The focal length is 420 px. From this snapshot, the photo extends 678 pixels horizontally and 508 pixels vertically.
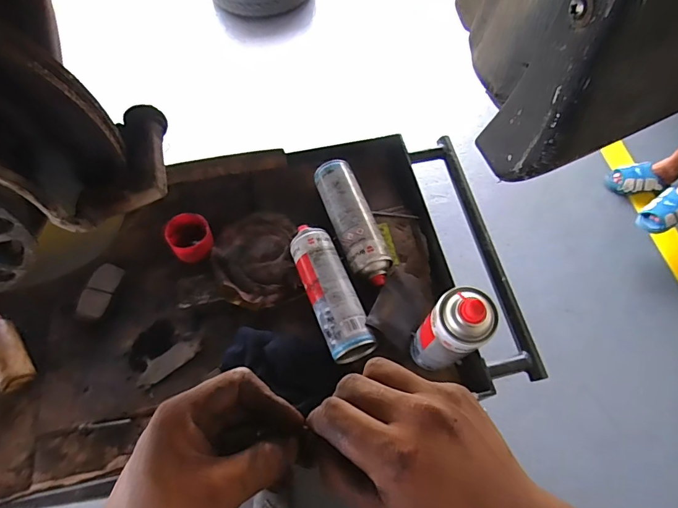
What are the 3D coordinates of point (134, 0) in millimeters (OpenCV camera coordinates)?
(-889, -1104, 1831)

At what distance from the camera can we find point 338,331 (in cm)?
55.5

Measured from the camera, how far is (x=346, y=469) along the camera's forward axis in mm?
242

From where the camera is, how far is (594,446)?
121.4cm

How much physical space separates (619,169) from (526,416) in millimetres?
1052

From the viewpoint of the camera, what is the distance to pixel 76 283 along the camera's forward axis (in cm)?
63.7

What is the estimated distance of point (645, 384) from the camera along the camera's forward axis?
4.196 ft

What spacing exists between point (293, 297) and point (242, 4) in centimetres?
177.4

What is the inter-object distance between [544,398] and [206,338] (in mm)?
1055

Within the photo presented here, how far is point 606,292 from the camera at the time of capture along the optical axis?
1.423 metres

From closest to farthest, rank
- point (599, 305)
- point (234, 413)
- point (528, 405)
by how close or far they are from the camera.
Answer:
point (234, 413) < point (528, 405) < point (599, 305)

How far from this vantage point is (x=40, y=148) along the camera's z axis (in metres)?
0.243

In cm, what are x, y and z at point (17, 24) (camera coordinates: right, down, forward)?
(-25.6, -18.3, 33.5)

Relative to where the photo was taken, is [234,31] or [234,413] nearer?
[234,413]

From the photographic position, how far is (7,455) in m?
0.554

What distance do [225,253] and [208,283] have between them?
0.172ft

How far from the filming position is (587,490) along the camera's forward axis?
117.0 centimetres

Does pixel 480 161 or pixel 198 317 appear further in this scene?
pixel 480 161

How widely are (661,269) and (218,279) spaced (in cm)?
155.8

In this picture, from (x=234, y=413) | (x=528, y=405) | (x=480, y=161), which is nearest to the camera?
(x=234, y=413)

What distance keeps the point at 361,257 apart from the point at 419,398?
0.395 metres

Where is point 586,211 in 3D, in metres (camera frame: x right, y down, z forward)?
(0.883, -0.153, 1.494)

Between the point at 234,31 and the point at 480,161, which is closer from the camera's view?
the point at 480,161
